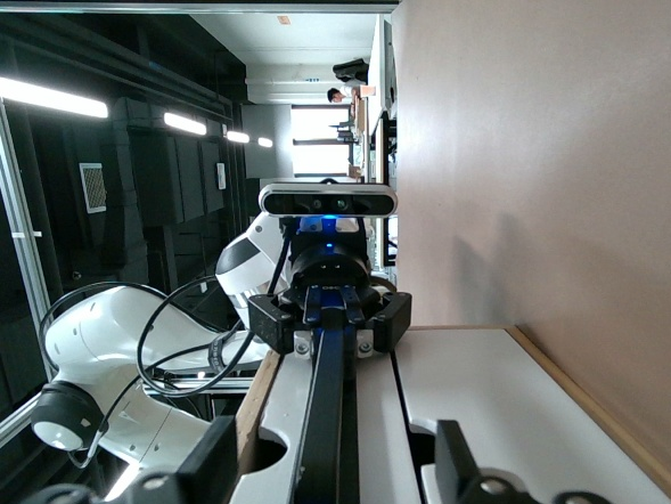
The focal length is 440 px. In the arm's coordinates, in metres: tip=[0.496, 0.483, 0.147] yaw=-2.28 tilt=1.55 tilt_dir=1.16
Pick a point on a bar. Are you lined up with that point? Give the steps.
Bar: at (325, 411)
Going straight down, the gripper lands at: (338, 436)
Error right in the image: about -0.019 m
Error up in the image: about -0.003 m
Image right, in the arm's axes = (cos(yaw), sin(yaw)) = (cos(-2.28), sin(-2.28)) = (-0.651, -0.759)
Image up, in the arm's axes = (-sin(yaw), cos(yaw)) = (0.759, -0.651)
Move = error right * image right + error up * image up = -0.019 * (-0.651, -0.759) + (-0.003) * (0.759, -0.651) = (0.010, 0.016) m
New position = tip + move = (0.496, 0.483) + (0.010, 0.016) = (0.506, 0.499) m
Distance to move = sqrt(0.010^2 + 0.016^2) = 0.019 m
Lined up (within 0.02 m)? 0.019 < 0.02, so yes
